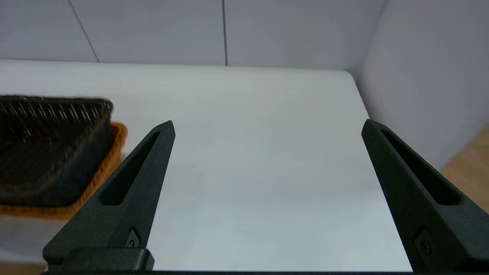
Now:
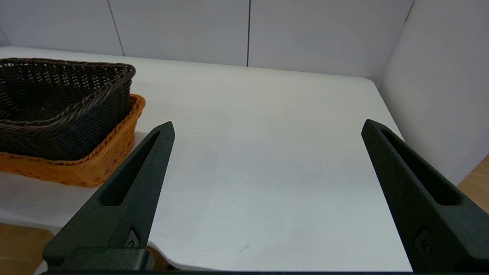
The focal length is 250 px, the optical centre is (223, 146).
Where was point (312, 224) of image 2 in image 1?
[295, 237]
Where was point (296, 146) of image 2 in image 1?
[278, 156]
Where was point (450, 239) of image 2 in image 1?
on the gripper
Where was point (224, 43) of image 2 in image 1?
[200, 44]
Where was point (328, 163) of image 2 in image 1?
[309, 172]
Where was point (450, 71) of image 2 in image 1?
[420, 78]
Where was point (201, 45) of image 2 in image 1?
[176, 47]
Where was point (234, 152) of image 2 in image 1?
[219, 168]
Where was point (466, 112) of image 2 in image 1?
[432, 121]
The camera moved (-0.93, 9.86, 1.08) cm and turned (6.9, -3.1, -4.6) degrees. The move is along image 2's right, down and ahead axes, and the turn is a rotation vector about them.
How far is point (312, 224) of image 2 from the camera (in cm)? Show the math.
In image 1: (295, 237)
Lens distortion: small
Without the rotation = (295, 237) rotated by (-6.9, 3.1, 4.6) degrees = (305, 281)
Disparity in y = 281 − 224 = 57 px
Pixels from centre = 281 − 146 = 135 px
Depth = (focal length × move down − pixels from centre × move ahead) / disparity = (250 × 9.86 − 135 × 1.08) / 57 = (2465 − 145.8) / 57 = 2319.2 / 57 = 40.7 cm
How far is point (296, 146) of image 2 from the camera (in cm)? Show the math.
In image 1: (278, 156)
Lens distortion: small
Without the rotation = (278, 156) rotated by (-6.9, 3.1, 4.6) degrees = (291, 192)
Disparity in y = 192 − 146 = 46 px
Pixels from centre = 192 − 146 = 46 px
Depth = (focal length × move down − pixels from centre × move ahead) / disparity = (250 × 9.86 − 46 × 1.08) / 46 = (2465 − 49.68) / 46 = 2415.32 / 46 = 52.5 cm
